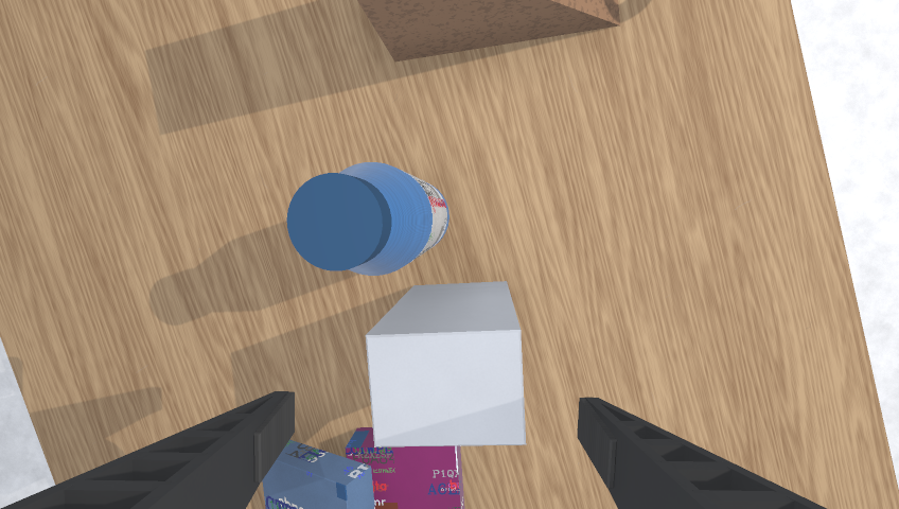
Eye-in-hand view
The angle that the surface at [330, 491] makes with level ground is 27°.
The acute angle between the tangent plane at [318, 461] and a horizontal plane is 90°.
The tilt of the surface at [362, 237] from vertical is 90°.
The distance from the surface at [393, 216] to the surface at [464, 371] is 6.4 cm.
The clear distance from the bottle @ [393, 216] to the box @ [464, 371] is 2.1 cm.
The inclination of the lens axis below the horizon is 83°.
